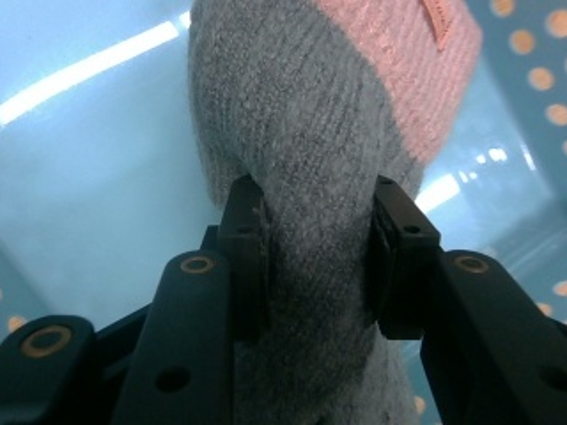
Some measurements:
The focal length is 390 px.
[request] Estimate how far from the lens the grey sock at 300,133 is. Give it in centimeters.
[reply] 8.8 cm
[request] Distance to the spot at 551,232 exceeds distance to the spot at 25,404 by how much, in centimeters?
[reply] 12.6 cm
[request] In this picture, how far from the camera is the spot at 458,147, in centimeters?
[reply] 16.3 cm
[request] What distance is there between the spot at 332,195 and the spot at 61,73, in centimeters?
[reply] 11.2 cm
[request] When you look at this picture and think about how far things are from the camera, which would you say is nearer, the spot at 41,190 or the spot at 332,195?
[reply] the spot at 332,195
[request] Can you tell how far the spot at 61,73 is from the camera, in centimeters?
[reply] 13.6 cm
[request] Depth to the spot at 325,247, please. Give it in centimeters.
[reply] 8.8 cm
